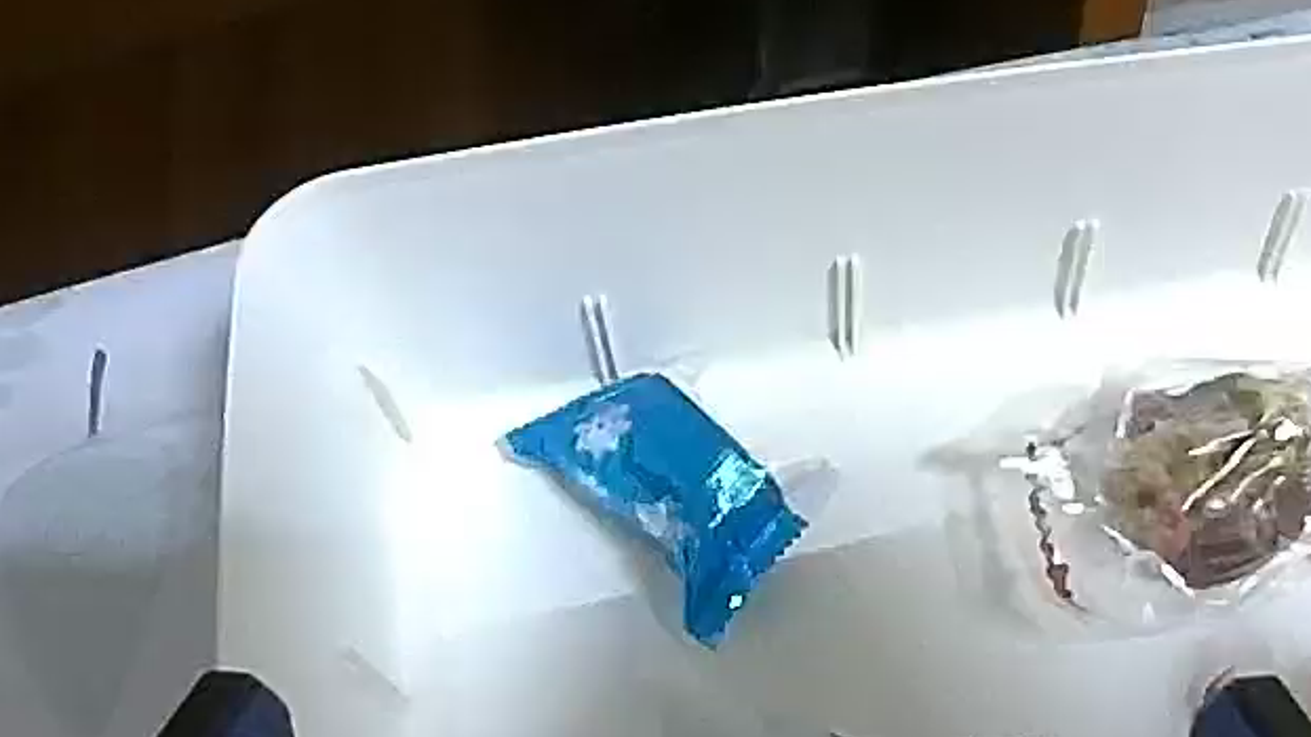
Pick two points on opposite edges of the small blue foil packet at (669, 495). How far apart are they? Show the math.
Actual size ≈ 6.0 cm
Endpoints: (574, 400), (759, 585)
Size in the image = √((759 - 574)² + (585 - 400)²) = 262 px
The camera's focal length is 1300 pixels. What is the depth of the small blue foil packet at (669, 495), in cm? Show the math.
Distance from the camera = focal length × actual size / size in the image = 1300 × 6.0 / 262 = 29.8 cm
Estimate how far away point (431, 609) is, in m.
0.298
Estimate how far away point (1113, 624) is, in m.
0.287
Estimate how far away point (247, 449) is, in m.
0.229
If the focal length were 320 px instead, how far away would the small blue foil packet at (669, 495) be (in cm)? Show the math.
Distance from the camera = focal length × actual size / size in the image = 320 × 6.0 / 262 = 7.3 cm
